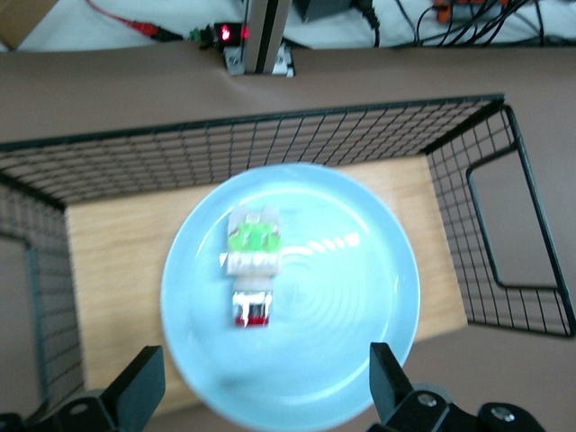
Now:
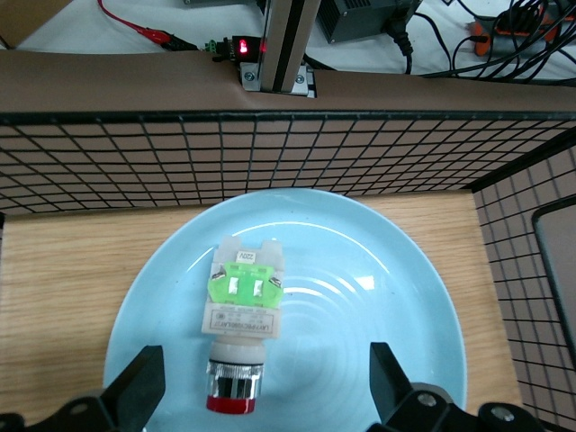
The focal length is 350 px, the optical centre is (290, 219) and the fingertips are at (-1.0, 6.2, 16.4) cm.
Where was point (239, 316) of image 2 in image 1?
[252, 261]
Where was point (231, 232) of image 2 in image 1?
[239, 201]
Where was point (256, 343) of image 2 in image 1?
[266, 279]
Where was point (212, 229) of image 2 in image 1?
[224, 200]
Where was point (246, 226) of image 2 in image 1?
[249, 195]
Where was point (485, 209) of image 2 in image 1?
[435, 168]
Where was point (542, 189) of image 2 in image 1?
[471, 151]
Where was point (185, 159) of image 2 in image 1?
[201, 152]
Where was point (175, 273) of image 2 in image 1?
[200, 235]
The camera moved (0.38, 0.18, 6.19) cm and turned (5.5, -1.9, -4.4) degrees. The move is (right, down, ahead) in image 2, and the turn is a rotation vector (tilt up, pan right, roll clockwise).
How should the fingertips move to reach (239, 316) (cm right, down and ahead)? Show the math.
Same point in image 1: (252, 261)
Lens distortion: small
Without the rotation = (252, 261) rotated by (-5.5, 1.9, 4.4) degrees = (259, 293)
Parallax in y = 293 − 316 = -23 px
Pixels from centre = 293 − 219 = 74 px
Depth = (focal length × move down − pixels from centre × move ahead) / parallax = (350 × 0.18 − 74 × 6.19) / (-23) = (63 − 458.06) / (-23) = -395.06 / (-23) = 17.2 cm
Right of the camera = (x − centre x) × depth / focal length = (239 − 290) × 17.2 / 350 = -2.5 cm
Down from the camera = (y − centre y) × depth / focal length = (316 − 219) × 17.2 / 350 = 4.8 cm
From the fingertips = (right, down, depth) − fingertips = (-2.5, 4.8, 17.2) − (-1.0, 6.2, 16.4) = (-1.5, -1.4, 0.8) cm
Would the fingertips close on that exact spot? maybe
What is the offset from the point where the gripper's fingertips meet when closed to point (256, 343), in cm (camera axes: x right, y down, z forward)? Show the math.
Same point in image 1: (266, 279)
Lens distortion: small
Without the rotation = (266, 279) rotated by (-5.5, 1.9, 4.4) degrees = (271, 312)
Parallax in y = 312 − 343 = -31 px
Pixels from centre = 312 − 219 = 93 px
Depth = (focal length × move down − pixels from centre × move ahead) / parallax = (350 × 0.18 − 93 × 6.19) / (-31) = (63 − 575.67) / (-31) = -512.67 / (-31) = 16.5 cm
Right of the camera = (x − centre x) × depth / focal length = (256 − 290) × 16.5 / 350 = -1.6 cm
Down from the camera = (y − centre y) × depth / focal length = (343 − 219) × 16.5 / 350 = 5.8 cm
From the fingertips = (right, down, depth) − fingertips = (-1.6, 5.8, 16.5) − (-1.0, 6.2, 16.4) = (-0.6, -0.4, 0.1) cm
Would the fingertips close on that exact spot? yes
